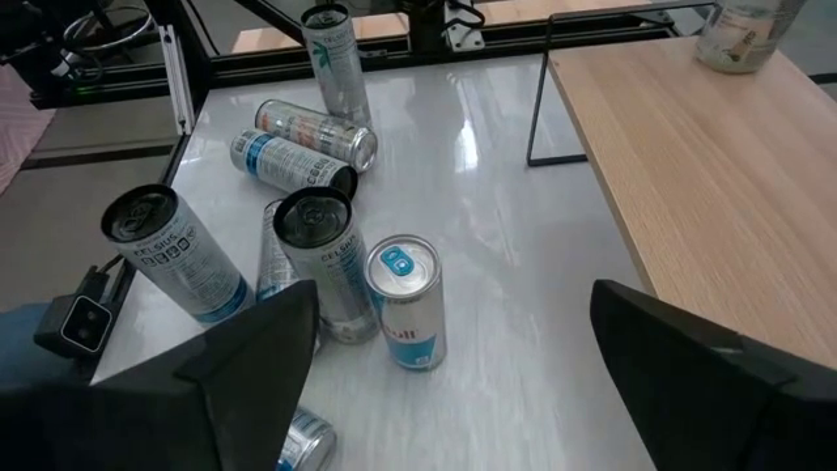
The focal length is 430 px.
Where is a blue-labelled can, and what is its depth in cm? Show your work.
Pixel: (402, 270)
Endpoints: (378, 305), (442, 300)
Apparent span = √((442 − 378)² + (305 − 300)²) = 64 px
Actual span ≈ 4.6 cm
Distance = focal length × actual span ÷ apparent span = 430 × 4.6 ÷ 64 = 30.9 cm
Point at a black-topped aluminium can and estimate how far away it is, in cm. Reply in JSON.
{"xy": [154, 230], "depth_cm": 29.2}
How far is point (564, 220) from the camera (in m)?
0.46
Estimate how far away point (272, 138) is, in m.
0.50
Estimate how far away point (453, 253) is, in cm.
44.8
